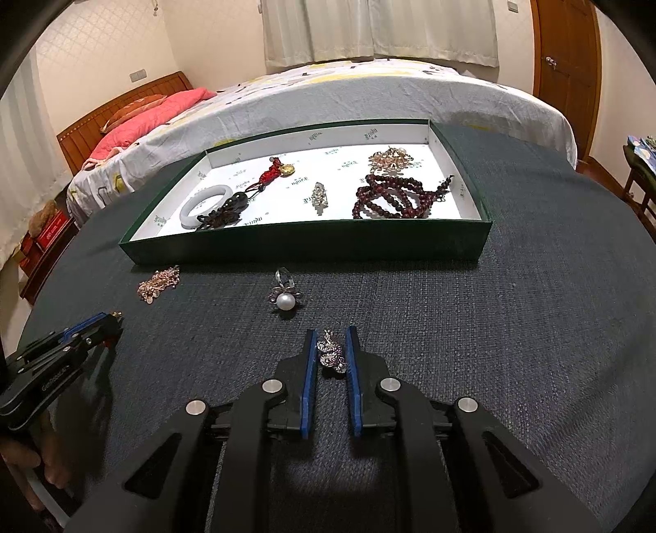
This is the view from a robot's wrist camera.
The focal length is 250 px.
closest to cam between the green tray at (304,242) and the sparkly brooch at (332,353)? the sparkly brooch
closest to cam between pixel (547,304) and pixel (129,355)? pixel (547,304)
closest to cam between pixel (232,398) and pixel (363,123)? pixel (232,398)
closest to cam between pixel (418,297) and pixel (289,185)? pixel (418,297)
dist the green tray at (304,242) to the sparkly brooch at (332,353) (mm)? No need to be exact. around 74 millimetres
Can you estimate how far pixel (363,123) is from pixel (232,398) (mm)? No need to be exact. around 317 millimetres
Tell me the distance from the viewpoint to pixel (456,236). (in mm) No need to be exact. around 139 millimetres
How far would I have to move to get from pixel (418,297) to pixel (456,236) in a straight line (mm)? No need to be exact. around 44 millimetres
